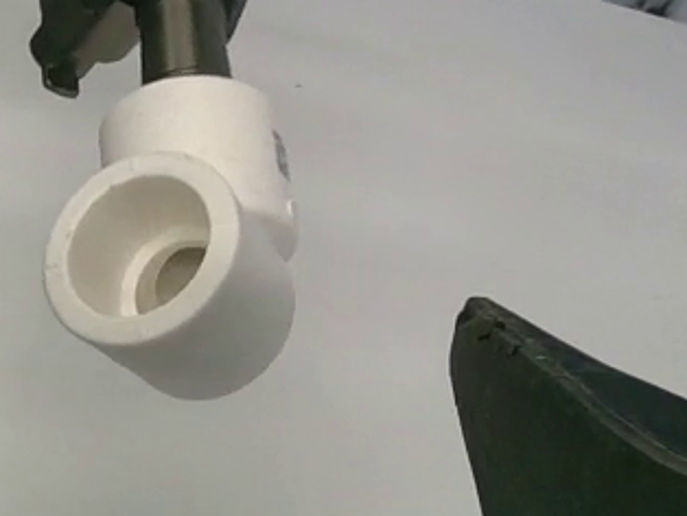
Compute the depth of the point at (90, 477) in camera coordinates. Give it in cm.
42.0 centimeters

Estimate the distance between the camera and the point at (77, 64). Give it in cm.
22.4 centimeters

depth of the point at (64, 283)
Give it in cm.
12.6 centimeters

